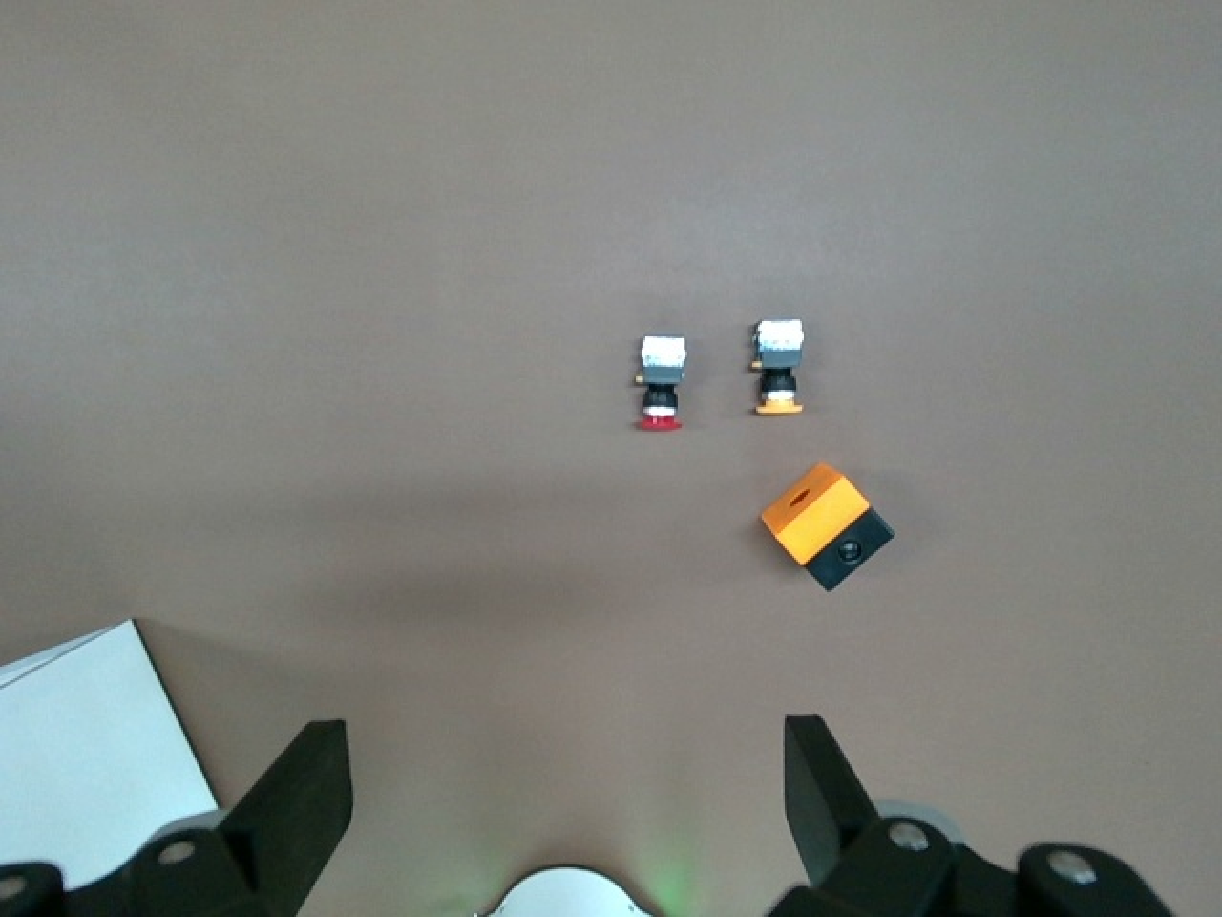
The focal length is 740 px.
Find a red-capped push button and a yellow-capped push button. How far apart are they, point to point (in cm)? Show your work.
Red-capped push button: at (663, 384), depth ≈ 61.4 cm
Yellow-capped push button: at (778, 363), depth ≈ 60.7 cm
Offset in the image plane ≈ 9.5 cm
Depth offset = 61.4 - 60.7 = 0.7 cm
Distance = √(offset in the image plane² + depth offset²) = √(9.5² + 0.7²) = 9.5 cm
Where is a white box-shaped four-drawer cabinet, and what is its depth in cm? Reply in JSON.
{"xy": [84, 747], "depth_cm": 58.5}
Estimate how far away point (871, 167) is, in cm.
60.7
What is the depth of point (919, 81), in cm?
59.5
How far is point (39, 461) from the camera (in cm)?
66.3
